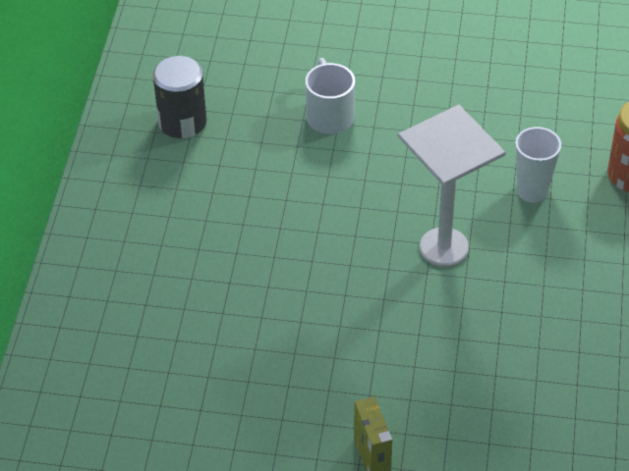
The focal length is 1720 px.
1. quick q: the can at (180,97) farther from cam than the box at (371,436)? True or false?
True.
2. Measure the mug at (329,97) to the box at (371,436), straight line. In metres, please. No need to be exact.
0.6 m.
3. I'd like to know the distance between the can at (180,97) and the cup at (536,162). In metres, please. No need to be exact.
0.5 m.
4. Say the depth of the point at (45,174). In metres, please. No need to be exact.
3.6 m.
